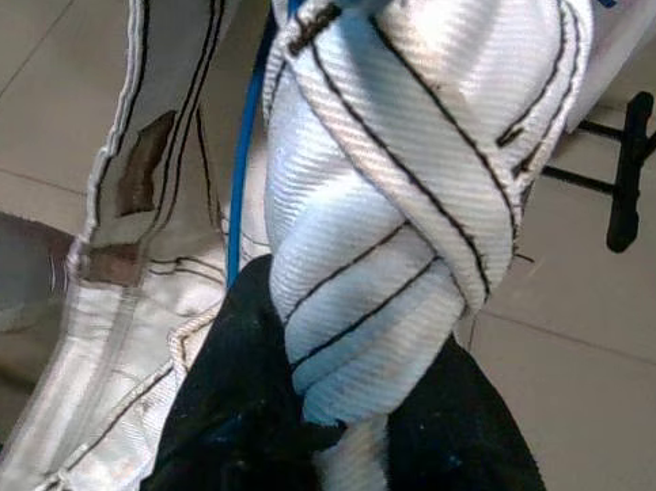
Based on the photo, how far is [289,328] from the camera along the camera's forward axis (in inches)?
2.50

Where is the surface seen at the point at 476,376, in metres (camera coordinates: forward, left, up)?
(0.064, -0.017, -0.015)

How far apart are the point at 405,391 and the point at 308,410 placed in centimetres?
1.1

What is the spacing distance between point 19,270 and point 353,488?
1.377ft

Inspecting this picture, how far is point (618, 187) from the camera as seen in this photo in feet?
3.365

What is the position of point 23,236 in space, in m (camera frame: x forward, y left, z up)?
(0.415, 0.242, 0.007)

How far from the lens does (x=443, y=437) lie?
58mm

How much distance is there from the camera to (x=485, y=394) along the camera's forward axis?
0.062m

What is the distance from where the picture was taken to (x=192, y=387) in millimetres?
62

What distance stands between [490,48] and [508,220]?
0.063 ft

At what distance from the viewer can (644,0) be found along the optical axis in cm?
74.3

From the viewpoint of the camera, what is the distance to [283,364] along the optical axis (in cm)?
6.2

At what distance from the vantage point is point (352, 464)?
0.061 meters

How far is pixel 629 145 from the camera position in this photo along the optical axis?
3.431ft

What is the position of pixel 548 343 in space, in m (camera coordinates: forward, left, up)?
(0.937, -0.367, -0.165)
